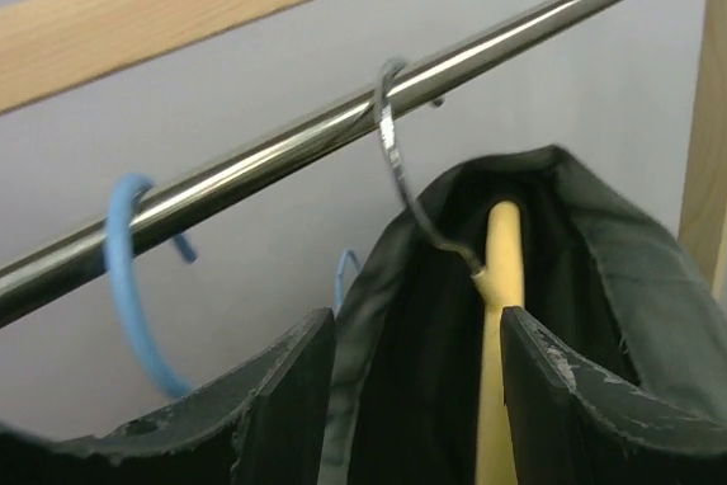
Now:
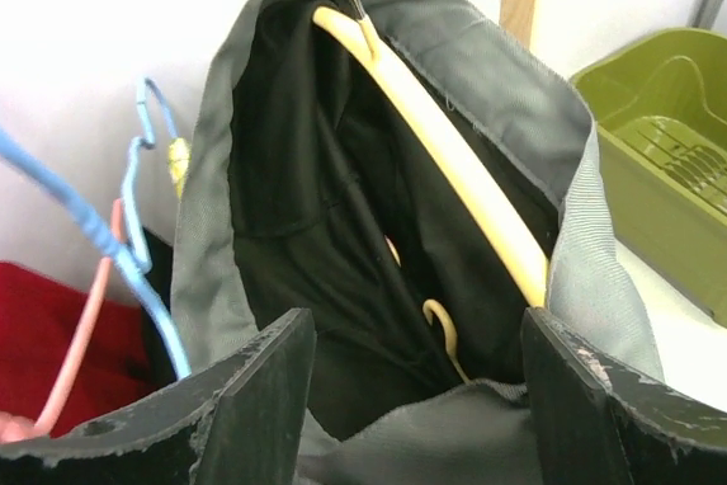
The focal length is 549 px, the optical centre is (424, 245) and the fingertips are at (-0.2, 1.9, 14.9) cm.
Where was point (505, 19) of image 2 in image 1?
[687, 220]
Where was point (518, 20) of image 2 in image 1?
[704, 220]
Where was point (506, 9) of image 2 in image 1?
[689, 210]
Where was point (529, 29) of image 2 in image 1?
[720, 231]
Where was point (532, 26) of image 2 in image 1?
[723, 227]
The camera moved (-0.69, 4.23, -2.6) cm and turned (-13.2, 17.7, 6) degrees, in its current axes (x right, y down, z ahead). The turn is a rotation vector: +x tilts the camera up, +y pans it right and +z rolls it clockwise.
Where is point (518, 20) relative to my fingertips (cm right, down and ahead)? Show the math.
Same point in image 1: (704, 220)
Lens distortion: small
Corrected for the turn = (704, 220) rotated by (13.2, -17.7, -6) degrees = (511, 79)
Shift in y = 79 − 20 = 59 px
Pixels from centre = 79 − 245 = -166 px
Depth = (focal length × move down − pixels from centre × move ahead) / shift = (549 × 4.23 − (-166) × (-2.6)) / 59 = (2322.27 − 431.6) / 59 = 1890.67 / 59 = 32.0 cm
Right of the camera = (x − centre x) × depth / focal length = (518 − 424) × 32.0 / 549 = 5.5 cm
Down from the camera = (y − centre y) × depth / focal length = (20 − 245) × 32.0 / 549 = -13.1 cm
From the fingertips = (right, down, depth) − fingertips = (5.5, -13.1, 32.0) − (-0.2, 1.9, 14.9) = (5.7, -15.0, 17.1) cm
Between the fingers? no
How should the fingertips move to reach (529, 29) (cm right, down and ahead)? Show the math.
Same point in image 1: (720, 231)
Lens distortion: small
Corrected for the turn = (720, 231) rotated by (13.2, -17.7, -6) degrees = (524, 88)
Shift in y = 88 − 29 = 59 px
Pixels from centre = 88 − 245 = -157 px
Depth = (focal length × move down − pixels from centre × move ahead) / shift = (549 × 4.23 − (-157) × (-2.6)) / 59 = (2322.27 − 408.2) / 59 = 1914.07 / 59 = 32.4 cm
Right of the camera = (x − centre x) × depth / focal length = (529 − 424) × 32.4 / 549 = 6.2 cm
Down from the camera = (y − centre y) × depth / focal length = (29 − 245) × 32.4 / 549 = -12.7 cm
From the fingertips = (right, down, depth) − fingertips = (6.2, -12.7, 32.4) − (-0.2, 1.9, 14.9) = (6.4, -14.6, 17.5) cm
Between the fingers? no
